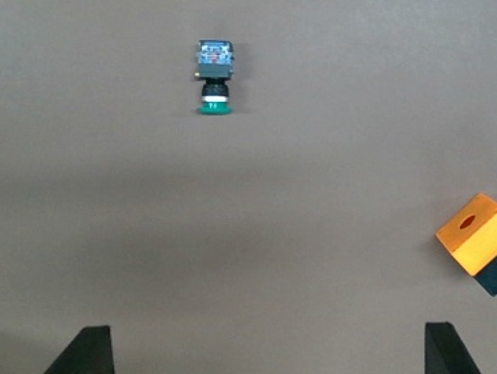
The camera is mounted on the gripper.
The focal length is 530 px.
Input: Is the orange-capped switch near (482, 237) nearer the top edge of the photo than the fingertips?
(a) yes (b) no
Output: (a) yes
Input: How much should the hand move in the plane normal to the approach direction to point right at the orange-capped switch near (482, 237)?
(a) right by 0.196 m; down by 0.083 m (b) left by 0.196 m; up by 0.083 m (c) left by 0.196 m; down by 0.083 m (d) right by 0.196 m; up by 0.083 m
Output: (a) right by 0.196 m; down by 0.083 m
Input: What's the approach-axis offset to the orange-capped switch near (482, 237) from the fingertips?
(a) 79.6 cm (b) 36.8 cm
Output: (b) 36.8 cm
